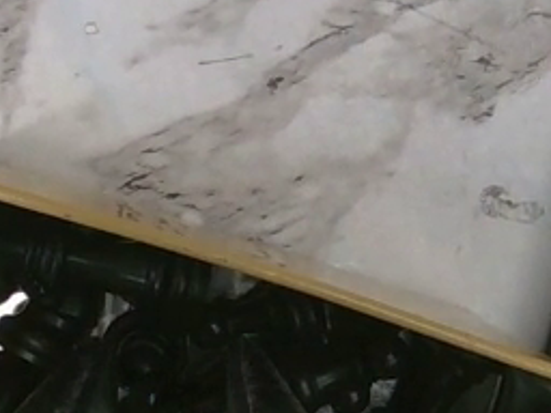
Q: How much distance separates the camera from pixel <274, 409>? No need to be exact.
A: It's about 11 cm away.
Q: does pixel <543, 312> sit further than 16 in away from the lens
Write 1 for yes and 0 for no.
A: 0
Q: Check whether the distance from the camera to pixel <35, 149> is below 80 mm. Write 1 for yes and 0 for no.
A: 0
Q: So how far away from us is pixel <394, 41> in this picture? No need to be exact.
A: 18 cm or so.
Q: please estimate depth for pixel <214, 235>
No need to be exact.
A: Close to 17 cm.
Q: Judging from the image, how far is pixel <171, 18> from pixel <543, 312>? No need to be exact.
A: Close to 9 cm.
